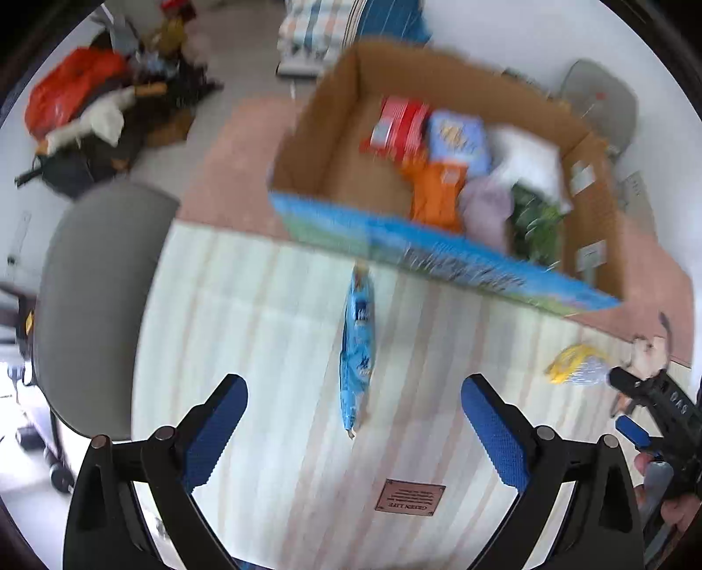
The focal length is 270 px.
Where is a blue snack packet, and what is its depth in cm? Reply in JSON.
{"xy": [356, 357], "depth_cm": 24.4}
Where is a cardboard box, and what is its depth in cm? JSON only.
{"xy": [342, 198], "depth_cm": 28.1}
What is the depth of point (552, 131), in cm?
23.7
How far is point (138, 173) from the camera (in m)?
1.135
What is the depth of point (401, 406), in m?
0.257
